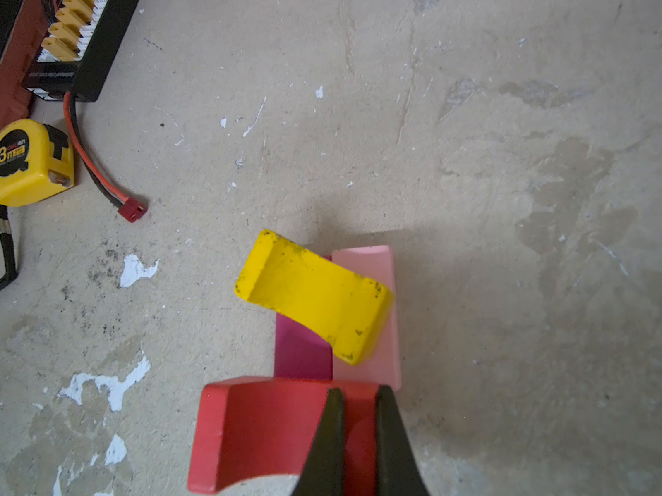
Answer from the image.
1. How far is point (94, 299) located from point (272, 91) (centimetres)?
18 cm
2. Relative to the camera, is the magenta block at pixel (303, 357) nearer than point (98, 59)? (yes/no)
yes
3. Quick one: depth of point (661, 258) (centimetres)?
11 cm
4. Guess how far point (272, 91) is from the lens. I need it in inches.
8 in
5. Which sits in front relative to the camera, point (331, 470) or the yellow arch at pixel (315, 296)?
point (331, 470)
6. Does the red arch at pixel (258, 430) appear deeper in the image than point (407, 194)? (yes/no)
no
